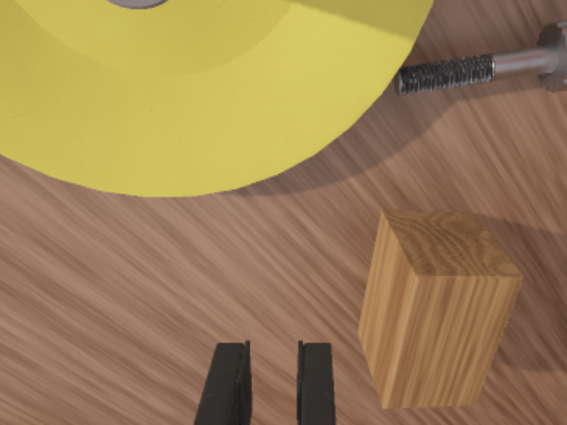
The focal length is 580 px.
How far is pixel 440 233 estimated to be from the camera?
274mm

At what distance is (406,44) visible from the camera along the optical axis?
232 mm

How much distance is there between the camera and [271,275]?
30.3 cm

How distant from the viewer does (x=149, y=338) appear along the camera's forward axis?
31.5cm

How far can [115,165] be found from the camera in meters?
0.247

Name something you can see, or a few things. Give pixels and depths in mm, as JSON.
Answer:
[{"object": "plate", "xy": [165, 76], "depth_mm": 247}, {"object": "bolt", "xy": [549, 59], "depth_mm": 243}, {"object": "block", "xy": [434, 307], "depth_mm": 246}]

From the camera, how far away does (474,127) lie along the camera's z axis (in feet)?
0.904

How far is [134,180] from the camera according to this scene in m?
0.249
